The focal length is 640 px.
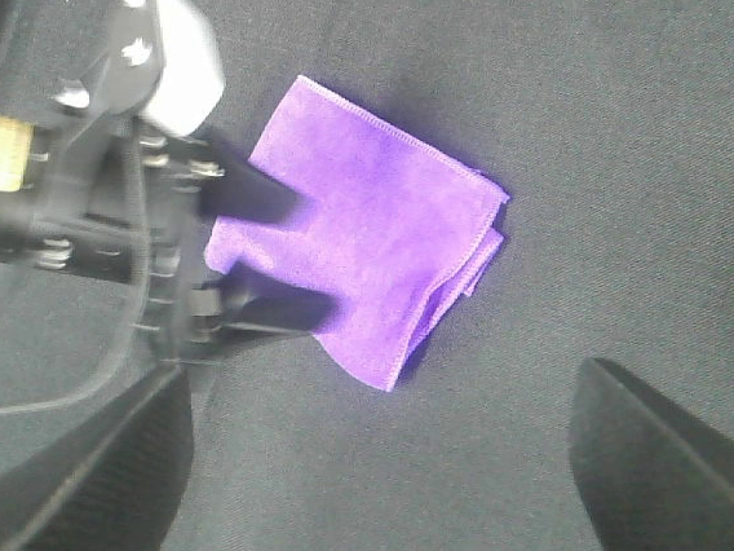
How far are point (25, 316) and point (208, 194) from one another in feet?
0.872

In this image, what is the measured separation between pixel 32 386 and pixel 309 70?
1.023 feet

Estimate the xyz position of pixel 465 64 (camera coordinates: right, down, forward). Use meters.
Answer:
(0.065, -0.139, 0.418)

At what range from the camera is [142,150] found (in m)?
0.272

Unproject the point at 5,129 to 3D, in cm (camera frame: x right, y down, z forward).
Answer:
(-14.3, -5.8, 25.9)

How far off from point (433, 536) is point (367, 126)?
0.864 ft

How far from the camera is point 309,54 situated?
1.473 feet

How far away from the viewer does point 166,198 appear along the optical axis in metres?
0.285

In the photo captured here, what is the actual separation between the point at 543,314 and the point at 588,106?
13.2 centimetres

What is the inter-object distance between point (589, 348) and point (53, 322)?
38.3 cm

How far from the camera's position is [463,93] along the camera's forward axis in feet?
1.371

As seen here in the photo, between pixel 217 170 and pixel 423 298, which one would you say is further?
pixel 423 298

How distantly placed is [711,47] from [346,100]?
225mm

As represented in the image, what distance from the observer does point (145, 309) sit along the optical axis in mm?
292

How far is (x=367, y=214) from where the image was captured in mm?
427

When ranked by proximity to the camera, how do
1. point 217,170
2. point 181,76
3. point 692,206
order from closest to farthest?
point 181,76 < point 217,170 < point 692,206

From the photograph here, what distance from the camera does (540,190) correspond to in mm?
402

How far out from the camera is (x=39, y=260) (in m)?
0.279

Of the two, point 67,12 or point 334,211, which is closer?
point 334,211

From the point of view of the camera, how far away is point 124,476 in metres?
0.091

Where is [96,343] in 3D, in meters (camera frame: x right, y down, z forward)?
(-0.198, 0.049, 0.483)

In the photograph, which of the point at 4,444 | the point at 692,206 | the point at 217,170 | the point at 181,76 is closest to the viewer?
the point at 181,76

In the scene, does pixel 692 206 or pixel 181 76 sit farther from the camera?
pixel 692 206
